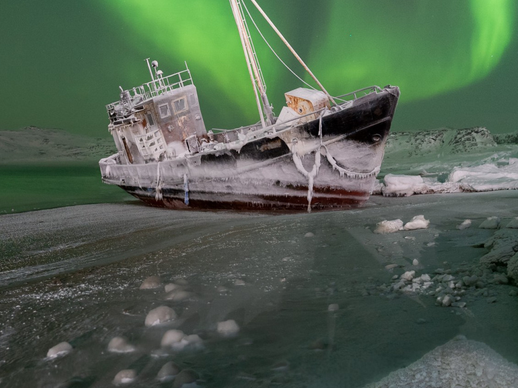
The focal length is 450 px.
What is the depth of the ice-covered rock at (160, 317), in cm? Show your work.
Endpoints: (144, 322), (176, 314)
Actual size ≈ 30.9 cm
Apparent size = √((176 - 144)² + (322 - 314)²) = 33 px
Depth = focal length · actual size / apparent size = 450 · 30.9 / 33 = 421.4 cm
